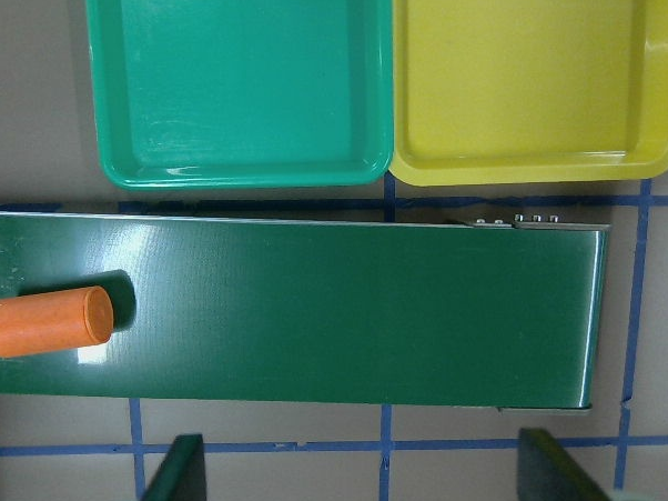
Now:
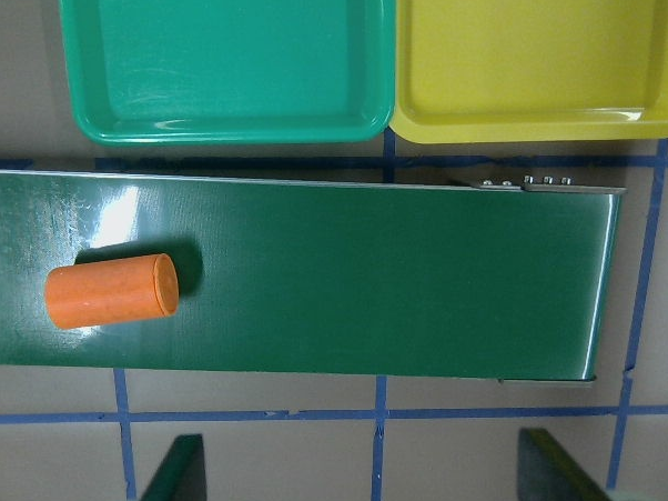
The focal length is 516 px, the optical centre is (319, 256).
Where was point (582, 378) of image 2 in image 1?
[579, 406]
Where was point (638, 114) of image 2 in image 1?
[620, 158]
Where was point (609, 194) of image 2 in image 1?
[595, 231]
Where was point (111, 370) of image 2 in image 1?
[126, 401]
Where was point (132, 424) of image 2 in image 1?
[146, 456]
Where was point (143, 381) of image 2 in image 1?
[157, 413]
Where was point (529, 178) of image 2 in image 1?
[520, 216]
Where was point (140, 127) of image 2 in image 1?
[160, 173]
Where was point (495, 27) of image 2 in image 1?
[484, 80]
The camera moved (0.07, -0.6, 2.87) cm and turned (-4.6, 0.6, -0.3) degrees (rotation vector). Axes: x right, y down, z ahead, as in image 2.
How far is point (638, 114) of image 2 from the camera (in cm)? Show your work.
Match in image 1: (620, 158)
Lens distortion: small
Corrected for the turn = (620, 158) rotated by (4.6, -0.6, 0.3) degrees = (619, 117)
Parallax in x = 619 - 638 = -19 px
Pixels from centre = 619 - 319 = 300 px
Depth = (focal length × move right - pixels from centre × move ahead) / parallax = (516 × 0.07 - 300 × 2.87) / (-19) = (36.12 - 861) / (-19) = -824.88 / (-19) = 43.4 cm
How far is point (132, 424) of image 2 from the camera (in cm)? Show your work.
Match in image 1: (146, 456)
Lens distortion: small
Corrected for the turn = (146, 456) rotated by (4.6, -0.6, 0.3) degrees = (144, 409)
Parallax in y = 409 - 424 = -15 px
Pixels from centre = 409 - 256 = 153 px
Depth = (focal length × move down - pixels from centre × move ahead) / parallax = (516 × (-0.6) - 153 × 2.87) / (-15) = (-309.6 - 439.11) / (-15) = -748.71 / (-15) = 49.9 cm
